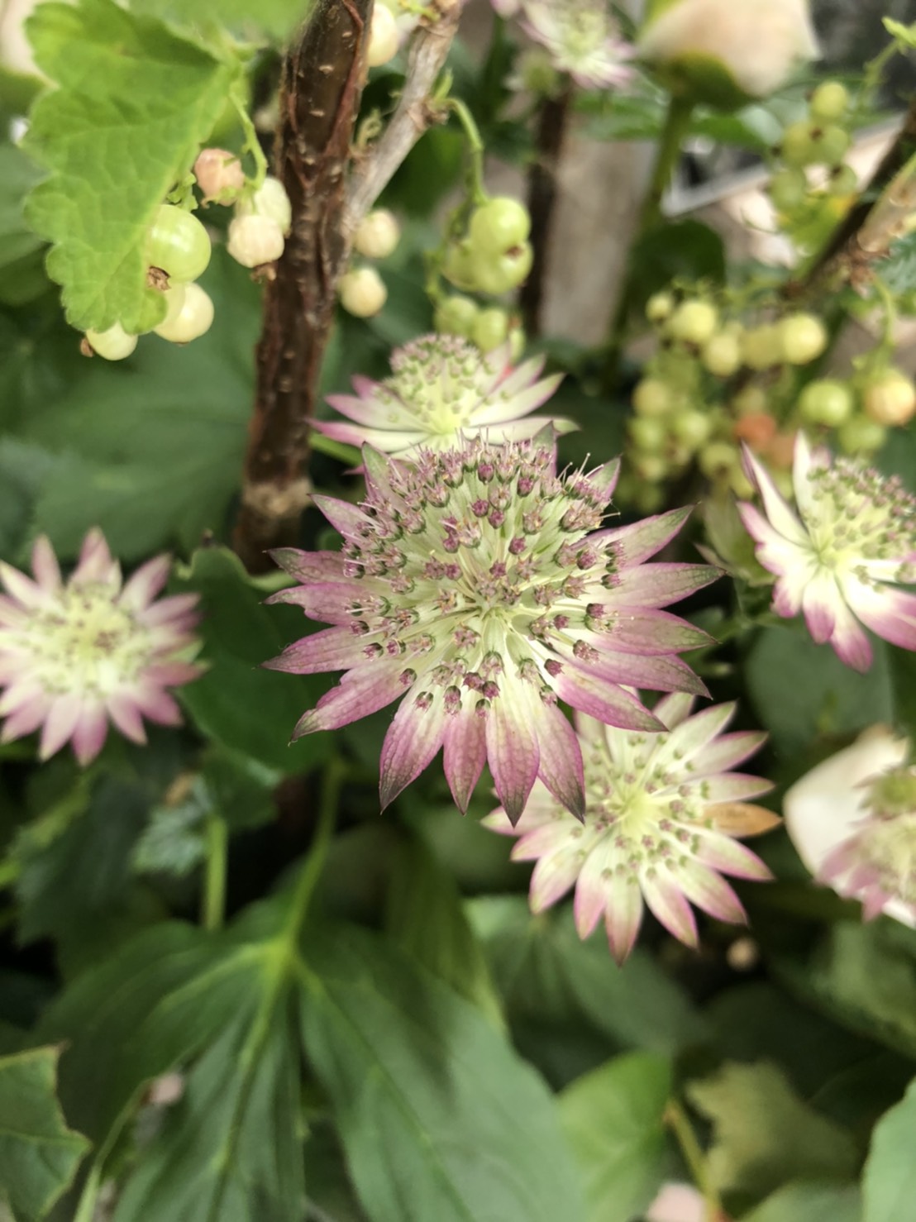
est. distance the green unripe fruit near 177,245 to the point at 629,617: 7.0 centimeters.
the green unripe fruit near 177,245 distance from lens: 13.9 centimeters.
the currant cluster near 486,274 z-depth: 19.1 centimeters.
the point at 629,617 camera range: 15.7 centimeters.
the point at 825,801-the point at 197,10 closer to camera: The point at 197,10.
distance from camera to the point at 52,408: 23.3 centimeters.
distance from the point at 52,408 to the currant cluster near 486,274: 9.2 centimeters.
